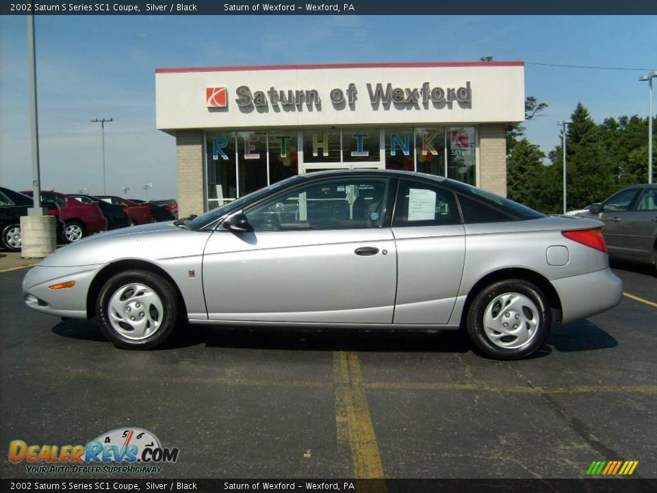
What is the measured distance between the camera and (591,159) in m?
62.7

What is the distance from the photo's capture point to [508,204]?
5250 millimetres

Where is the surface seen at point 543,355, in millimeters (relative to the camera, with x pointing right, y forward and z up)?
(1816, 5141, -924)

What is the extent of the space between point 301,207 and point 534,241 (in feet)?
6.29

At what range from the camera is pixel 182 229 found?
5.14m

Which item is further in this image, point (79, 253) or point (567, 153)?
point (567, 153)

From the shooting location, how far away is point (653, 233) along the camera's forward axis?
9641mm

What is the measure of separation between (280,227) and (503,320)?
1.95 metres

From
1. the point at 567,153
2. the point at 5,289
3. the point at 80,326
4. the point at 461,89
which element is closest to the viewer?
the point at 80,326

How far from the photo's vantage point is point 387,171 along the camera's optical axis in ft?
17.1

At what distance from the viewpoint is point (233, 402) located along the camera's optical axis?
13.1 ft

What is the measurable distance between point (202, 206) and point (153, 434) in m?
13.6

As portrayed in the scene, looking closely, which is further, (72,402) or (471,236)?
(471,236)

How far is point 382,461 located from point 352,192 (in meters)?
2.47

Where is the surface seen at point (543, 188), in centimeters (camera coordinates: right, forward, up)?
(2076, 5875, 559)

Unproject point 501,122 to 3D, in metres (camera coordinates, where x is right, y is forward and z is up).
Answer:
(4.66, 16.38, 3.33)

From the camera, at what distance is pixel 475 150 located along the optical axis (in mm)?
16812

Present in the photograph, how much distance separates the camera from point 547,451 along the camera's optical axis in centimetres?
332

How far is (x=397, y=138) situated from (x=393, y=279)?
12.4m

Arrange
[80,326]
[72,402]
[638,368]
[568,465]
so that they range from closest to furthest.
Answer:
[568,465], [72,402], [638,368], [80,326]

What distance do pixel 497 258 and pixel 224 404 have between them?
2.39m

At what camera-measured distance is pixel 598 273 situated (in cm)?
500

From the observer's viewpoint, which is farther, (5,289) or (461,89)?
(461,89)
